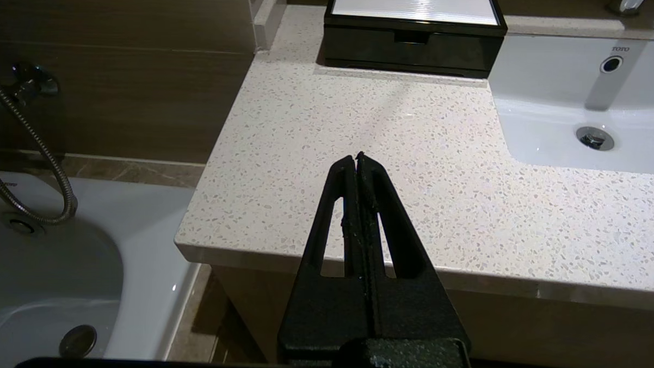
Identify the one closer to the camera: the point at (294, 142) or the point at (46, 169).
point at (294, 142)
Identify the one closer to the camera: the point at (470, 1) or the point at (220, 233).
point at (220, 233)
Identify the one closer to the camera: the point at (572, 356) or the point at (412, 205).
point at (412, 205)
What's the straight distance from the point at (462, 204) over to the point at (294, 142), in meters?
0.186
Quick one: depth of the point at (462, 204), in meters?
0.334
how far apart the point at (46, 169) and the point at (470, 1)
In meters, please.
0.809
